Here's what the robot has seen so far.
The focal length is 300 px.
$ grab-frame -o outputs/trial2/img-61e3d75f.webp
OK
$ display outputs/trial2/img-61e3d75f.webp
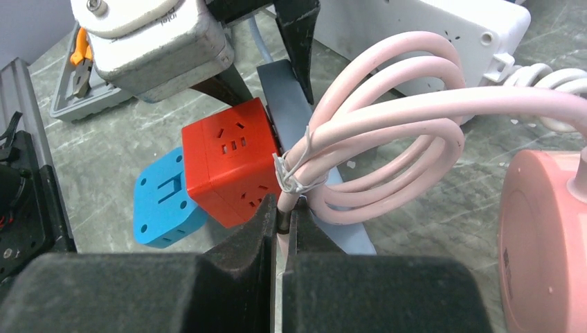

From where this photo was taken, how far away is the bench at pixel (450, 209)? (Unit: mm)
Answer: 207mm
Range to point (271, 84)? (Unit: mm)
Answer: 214mm
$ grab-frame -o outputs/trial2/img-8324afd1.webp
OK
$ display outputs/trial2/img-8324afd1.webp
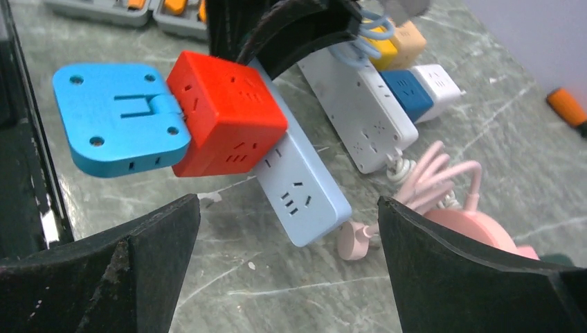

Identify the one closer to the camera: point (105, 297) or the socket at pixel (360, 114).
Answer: point (105, 297)
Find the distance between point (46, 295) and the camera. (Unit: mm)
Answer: 60mm
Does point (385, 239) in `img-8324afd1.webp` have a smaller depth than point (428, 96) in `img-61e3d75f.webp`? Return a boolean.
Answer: false
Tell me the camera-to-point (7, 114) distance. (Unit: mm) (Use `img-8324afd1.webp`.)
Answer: 295mm
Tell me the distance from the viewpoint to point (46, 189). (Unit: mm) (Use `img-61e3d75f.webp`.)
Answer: 348mm
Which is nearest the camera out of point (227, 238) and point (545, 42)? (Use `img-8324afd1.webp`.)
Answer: point (227, 238)
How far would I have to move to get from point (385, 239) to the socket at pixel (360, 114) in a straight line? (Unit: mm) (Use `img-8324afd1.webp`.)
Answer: 230mm
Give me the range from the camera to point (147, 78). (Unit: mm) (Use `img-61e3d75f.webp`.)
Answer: 105mm
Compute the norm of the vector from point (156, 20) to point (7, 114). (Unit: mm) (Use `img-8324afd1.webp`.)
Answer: 188mm
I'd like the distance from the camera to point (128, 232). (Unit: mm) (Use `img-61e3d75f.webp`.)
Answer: 288mm
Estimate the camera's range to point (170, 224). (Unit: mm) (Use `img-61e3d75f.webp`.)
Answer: 197mm
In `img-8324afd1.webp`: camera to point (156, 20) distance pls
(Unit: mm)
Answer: 374mm
